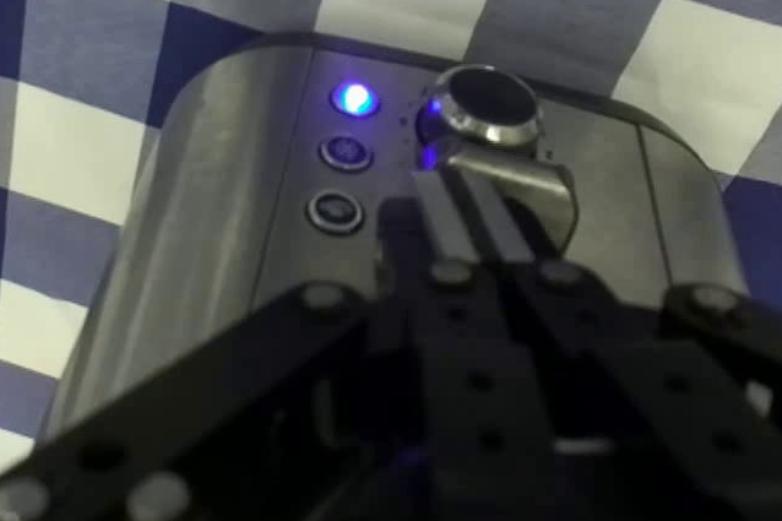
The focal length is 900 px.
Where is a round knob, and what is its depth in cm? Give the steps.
Position in the image: (484, 109)
Edge pixels: (429, 99), (539, 111)
Size in the image = sqrt((539 - 429)**2 + (111 - 99)**2) = 111 px
Physical size ~ 2.3 cm
Distance from the camera = focal length * physical size / size in the image = 900 * 2.3 / 111 = 18.6 cm
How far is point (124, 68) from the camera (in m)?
0.262
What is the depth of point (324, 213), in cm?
17.9
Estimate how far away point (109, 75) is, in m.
0.264
